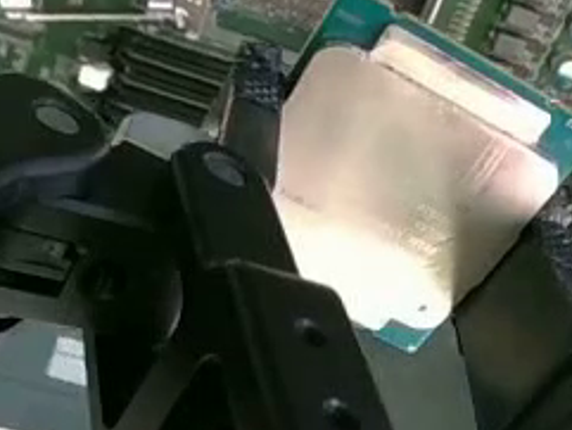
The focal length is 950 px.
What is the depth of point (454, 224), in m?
0.148
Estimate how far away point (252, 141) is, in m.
0.126
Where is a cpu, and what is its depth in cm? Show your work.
Pixel: (421, 172)
Opposite edges: (280, 100), (508, 246)
Apparent size = sqrt((508 - 280)**2 + (246 - 100)**2) = 271 px
Physical size ~ 4.3 cm
Distance from the camera = focal length * physical size / apparent size = 950 * 4.3 / 271 = 15.1 cm
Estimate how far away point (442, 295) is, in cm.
15.7
